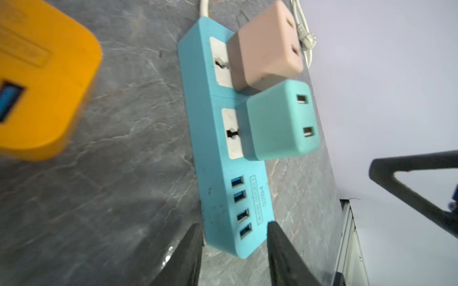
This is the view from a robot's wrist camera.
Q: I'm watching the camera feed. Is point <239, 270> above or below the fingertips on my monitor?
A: In the camera image, point <239, 270> is below the fingertips.
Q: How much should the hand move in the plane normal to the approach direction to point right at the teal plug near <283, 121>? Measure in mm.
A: To center the teal plug near <283, 121> on the tool axis, the gripper moves 30 mm right and 56 mm up.
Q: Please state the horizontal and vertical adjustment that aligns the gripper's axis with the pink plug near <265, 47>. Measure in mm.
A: The sideways and vertical offset from the gripper's axis to the pink plug near <265, 47> is 23 mm right and 91 mm up.
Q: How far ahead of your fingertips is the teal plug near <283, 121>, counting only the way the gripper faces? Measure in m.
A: To be level with the teal plug near <283, 121>, the gripper must still advance 0.024 m.
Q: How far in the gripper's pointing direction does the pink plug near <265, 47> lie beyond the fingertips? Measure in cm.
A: For the fingertips to be even with the pink plug near <265, 47>, the arm must advance 5.7 cm.
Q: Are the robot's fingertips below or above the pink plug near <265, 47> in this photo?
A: The robot's fingertips appear below the pink plug near <265, 47> in the photo.
